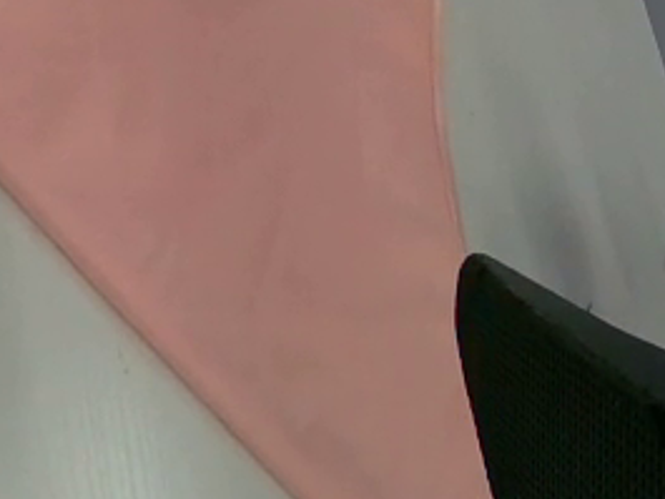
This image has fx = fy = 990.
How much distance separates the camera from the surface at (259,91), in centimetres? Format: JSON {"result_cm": 49.7}
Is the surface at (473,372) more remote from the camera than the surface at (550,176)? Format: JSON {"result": false}
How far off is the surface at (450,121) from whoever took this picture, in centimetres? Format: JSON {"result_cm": 61.2}
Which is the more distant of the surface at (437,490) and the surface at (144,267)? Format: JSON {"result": "surface at (437,490)"}
